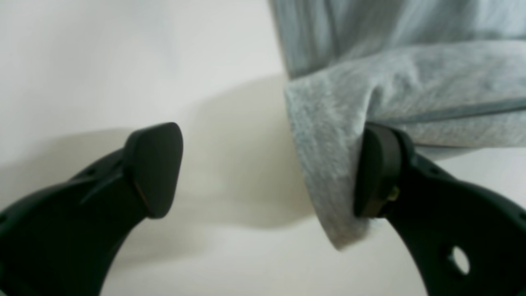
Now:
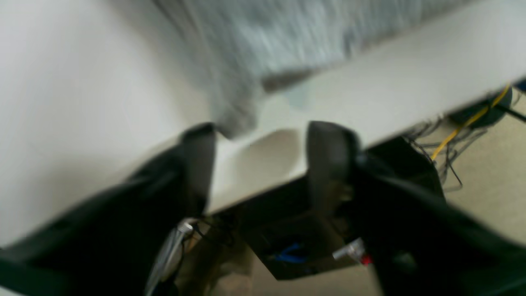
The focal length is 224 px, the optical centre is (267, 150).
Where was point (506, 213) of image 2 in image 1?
out of view
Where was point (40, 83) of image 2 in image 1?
[191, 237]
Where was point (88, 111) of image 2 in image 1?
[222, 265]
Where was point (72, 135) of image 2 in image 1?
[191, 276]
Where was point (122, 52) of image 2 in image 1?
[280, 240]
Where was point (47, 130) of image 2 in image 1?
[167, 267]
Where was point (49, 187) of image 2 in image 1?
out of view
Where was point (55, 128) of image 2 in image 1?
[177, 268]
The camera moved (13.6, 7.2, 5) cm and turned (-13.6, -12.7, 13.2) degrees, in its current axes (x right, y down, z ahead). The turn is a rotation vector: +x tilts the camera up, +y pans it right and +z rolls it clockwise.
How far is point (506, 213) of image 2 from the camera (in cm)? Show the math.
In image 1: out of view, so can't triangulate
Depth by eye ≈ 92.3 cm
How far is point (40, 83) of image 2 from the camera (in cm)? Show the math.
In image 1: (191, 237)
Lens distortion: too large to triangulate
Depth by eye ≈ 13.7 cm
